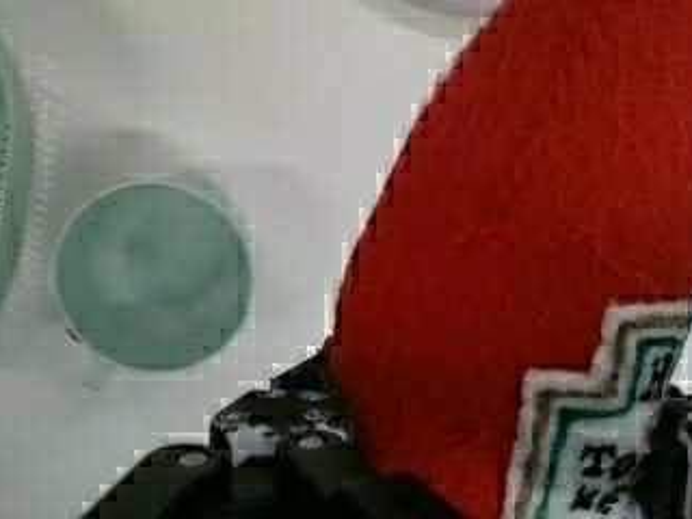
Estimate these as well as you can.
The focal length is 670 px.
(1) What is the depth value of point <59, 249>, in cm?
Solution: 47.5cm
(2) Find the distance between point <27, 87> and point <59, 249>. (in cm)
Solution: 11.9cm
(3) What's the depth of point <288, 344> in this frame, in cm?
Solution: 46.5cm
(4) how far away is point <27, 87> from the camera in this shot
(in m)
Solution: 0.474m
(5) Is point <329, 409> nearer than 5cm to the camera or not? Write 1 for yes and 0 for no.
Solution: 0
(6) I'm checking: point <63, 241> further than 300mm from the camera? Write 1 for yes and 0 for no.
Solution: 1
